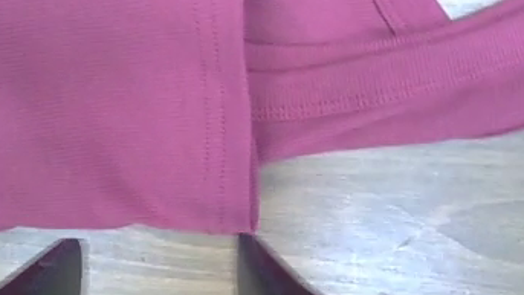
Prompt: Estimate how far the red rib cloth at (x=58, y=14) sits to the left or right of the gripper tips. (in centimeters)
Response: 3.6 centimeters to the left, approximately.

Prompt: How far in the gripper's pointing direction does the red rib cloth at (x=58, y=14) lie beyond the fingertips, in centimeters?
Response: 9.8 centimeters forward.

